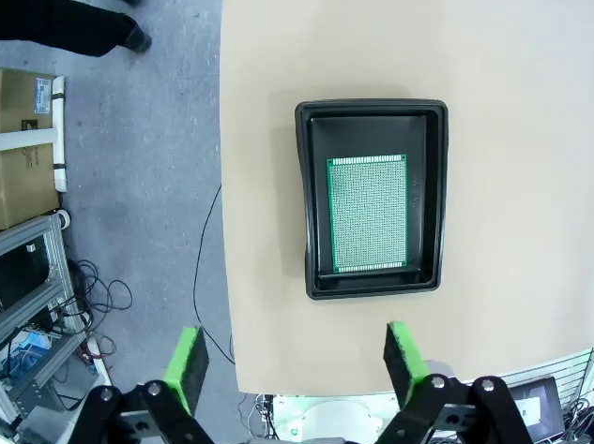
How far does the camera sit from the spot at (501, 41)? Roughly is fine. Say it as you would aloud.
Two hundred eighty-four millimetres.

How far does the camera sit from the spot at (452, 78)? Roughly is fine. Say it as you would aloud.
Two hundred ninety-eight millimetres.

How far does the camera sit from the spot at (136, 247)? Roughly is fine. Say it as you would aloud.
One thousand two hundred ninety-three millimetres.

